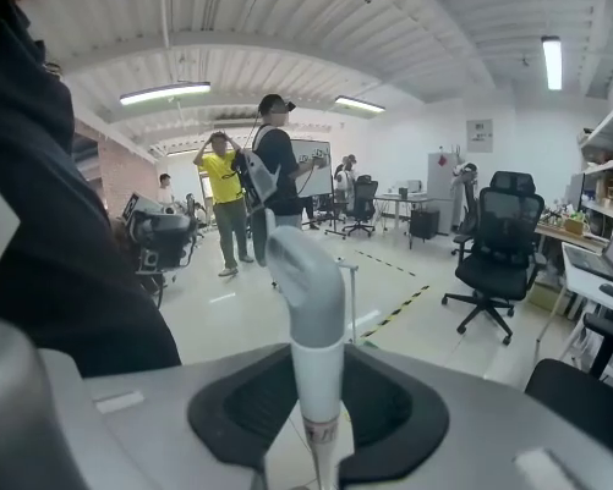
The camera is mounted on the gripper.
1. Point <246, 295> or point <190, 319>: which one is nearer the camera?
I'd say point <190, 319>.
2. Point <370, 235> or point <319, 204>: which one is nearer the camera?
I'd say point <370, 235>.
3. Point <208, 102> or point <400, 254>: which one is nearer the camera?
I'd say point <400, 254>.
